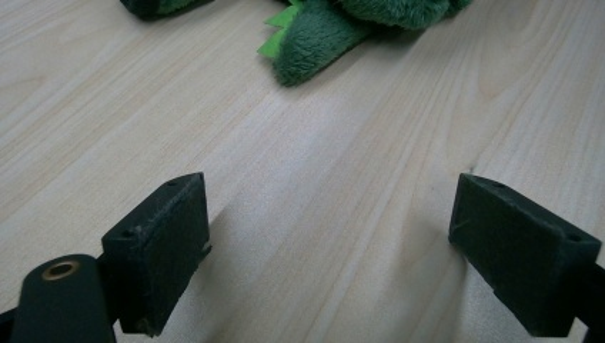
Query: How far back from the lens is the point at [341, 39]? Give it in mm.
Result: 132 millimetres
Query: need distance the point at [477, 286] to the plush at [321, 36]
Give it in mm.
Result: 107 millimetres
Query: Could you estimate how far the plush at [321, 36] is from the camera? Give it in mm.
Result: 127 millimetres
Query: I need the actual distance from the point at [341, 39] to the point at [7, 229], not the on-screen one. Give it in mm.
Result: 142 millimetres
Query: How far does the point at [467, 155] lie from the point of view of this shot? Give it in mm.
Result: 118 millimetres
